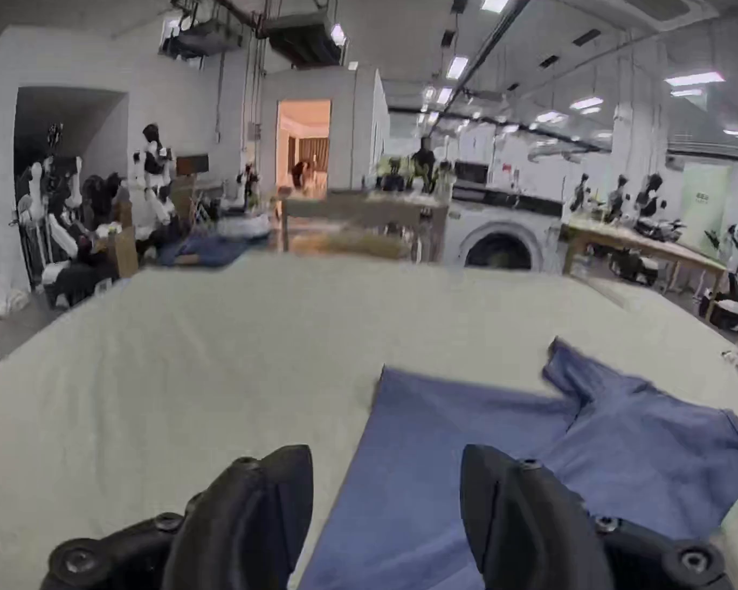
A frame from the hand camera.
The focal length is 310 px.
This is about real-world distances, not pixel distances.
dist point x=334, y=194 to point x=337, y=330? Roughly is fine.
1.2 m.

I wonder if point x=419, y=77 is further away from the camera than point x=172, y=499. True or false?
True.

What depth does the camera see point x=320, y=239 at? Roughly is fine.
2.0 m.

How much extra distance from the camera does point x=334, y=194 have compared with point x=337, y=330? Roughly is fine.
1.0 m.

